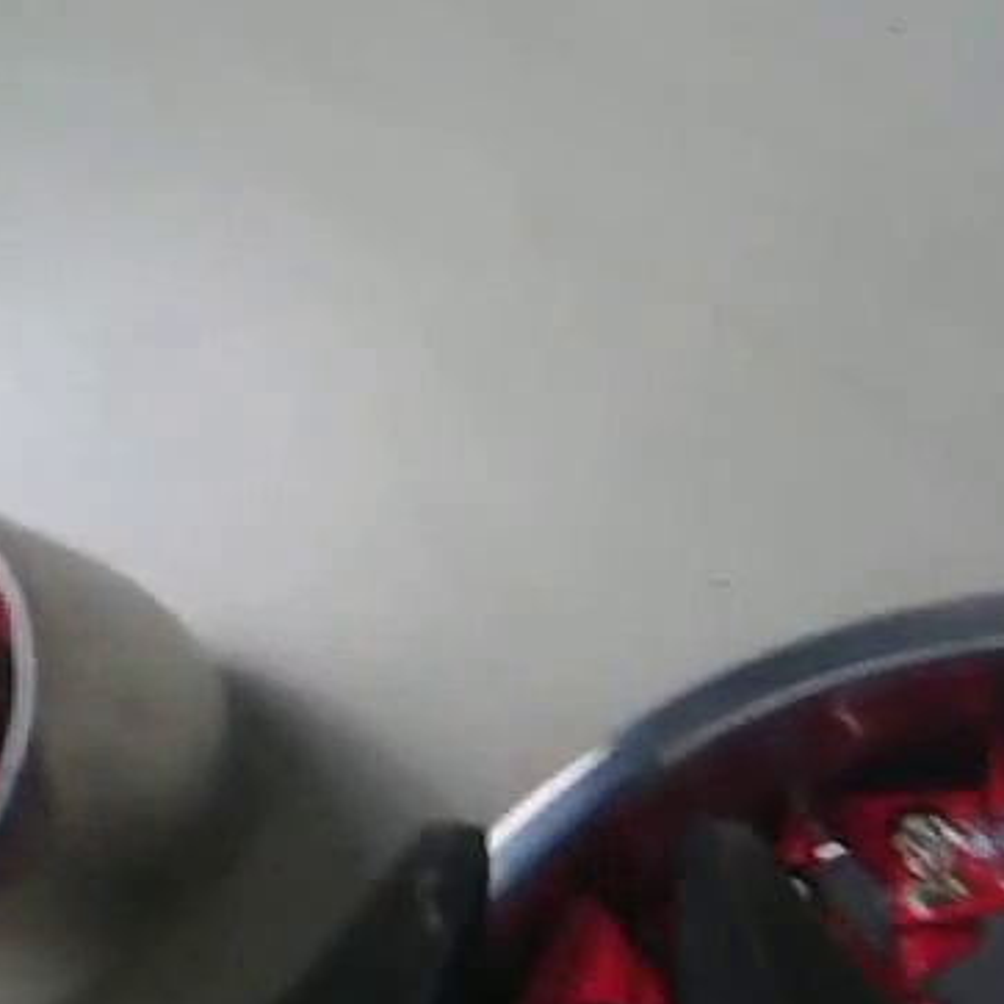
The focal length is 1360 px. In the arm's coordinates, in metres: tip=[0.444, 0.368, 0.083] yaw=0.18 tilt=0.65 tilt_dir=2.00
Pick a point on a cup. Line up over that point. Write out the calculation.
Cup: at (100, 753)
Where the gripper would land: (690, 926)
Error right in the picture ≈ -0.072 m
Error up in the picture ≈ 0.020 m
Picture right, in the arm's axes = (cos(yaw), sin(yaw)) = (cos(0.18), sin(0.18)) = (0.984, 0.179)
Picture up, in the arm's axes = (-sin(yaw), cos(yaw)) = (-0.179, 0.984)
Move = error right × picture right + error up × picture up = -0.072 × (0.984, 0.179) + 0.020 × (-0.179, 0.984) = (-0.074, 0.007) m
Goal = tip + move = (0.444, 0.368) + (-0.074, 0.007) = (0.370, 0.375) m
Length of the move = √((-0.074)² + 0.007²) = 0.074 m
Lined up to begin with (within 0.02 m)? 0.074 ≥ 0.02, so no
